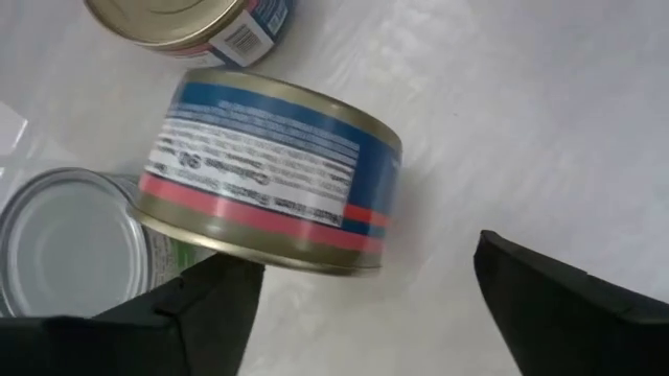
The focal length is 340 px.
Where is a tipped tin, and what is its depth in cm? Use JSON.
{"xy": [274, 172], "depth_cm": 7.9}
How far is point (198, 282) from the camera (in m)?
0.07
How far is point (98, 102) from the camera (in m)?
0.19
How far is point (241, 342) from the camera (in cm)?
8.7
